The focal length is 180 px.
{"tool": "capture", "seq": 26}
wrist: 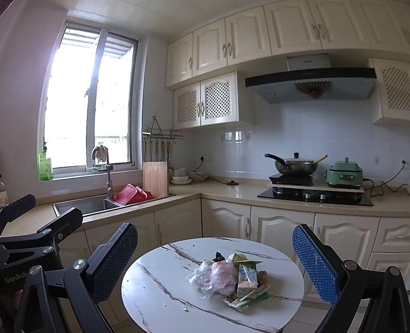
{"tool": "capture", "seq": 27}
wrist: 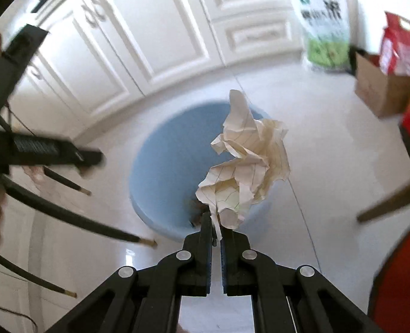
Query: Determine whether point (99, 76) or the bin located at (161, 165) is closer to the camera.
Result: the bin located at (161, 165)
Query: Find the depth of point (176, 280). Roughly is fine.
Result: ~63 mm
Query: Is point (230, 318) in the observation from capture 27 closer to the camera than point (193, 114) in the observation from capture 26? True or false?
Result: true
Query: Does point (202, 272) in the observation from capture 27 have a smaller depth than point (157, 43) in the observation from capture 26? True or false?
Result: true
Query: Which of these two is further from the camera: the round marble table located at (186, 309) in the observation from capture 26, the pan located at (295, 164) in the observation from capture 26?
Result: the pan
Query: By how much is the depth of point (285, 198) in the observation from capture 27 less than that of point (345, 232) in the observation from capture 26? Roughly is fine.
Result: 277 mm
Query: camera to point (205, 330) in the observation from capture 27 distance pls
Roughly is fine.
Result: ~313 mm
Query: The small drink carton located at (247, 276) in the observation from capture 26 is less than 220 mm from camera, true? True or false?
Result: false
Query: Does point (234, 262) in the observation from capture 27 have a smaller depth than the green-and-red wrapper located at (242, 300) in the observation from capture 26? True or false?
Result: true
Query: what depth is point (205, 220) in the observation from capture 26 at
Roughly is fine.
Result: ~1265 mm
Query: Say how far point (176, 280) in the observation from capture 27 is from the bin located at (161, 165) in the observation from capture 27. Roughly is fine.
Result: ~298 mm
